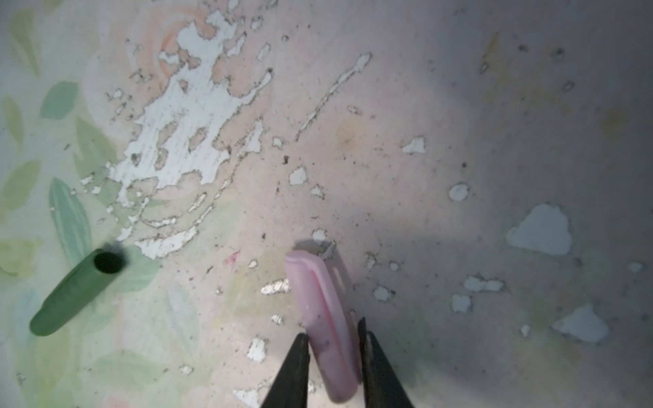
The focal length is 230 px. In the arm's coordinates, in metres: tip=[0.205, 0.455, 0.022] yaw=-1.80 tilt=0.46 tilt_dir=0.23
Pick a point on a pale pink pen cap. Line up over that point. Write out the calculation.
Pale pink pen cap: at (336, 373)
Where the gripper would land: (329, 345)
Error right in the picture ≈ 0.002 m
Error up in the picture ≈ -0.011 m
Picture right, in the arm's axes = (cos(yaw), sin(yaw)) = (cos(-1.80), sin(-1.80)) = (-0.227, -0.974)
Picture up, in the arm's axes = (-sin(yaw), cos(yaw)) = (0.974, -0.227)
Move = error right × picture right + error up × picture up = 0.002 × (-0.227, -0.974) + (-0.011) × (0.974, -0.227) = (-0.011, 0.001) m
Target = tip + move = (0.205, 0.455) + (-0.011, 0.001) = (0.194, 0.456) m
Distance to move = √((-0.011)² + 0.001²) = 0.011 m
Lined up already (within 0.02 m)? 0.011 < 0.02, so yes
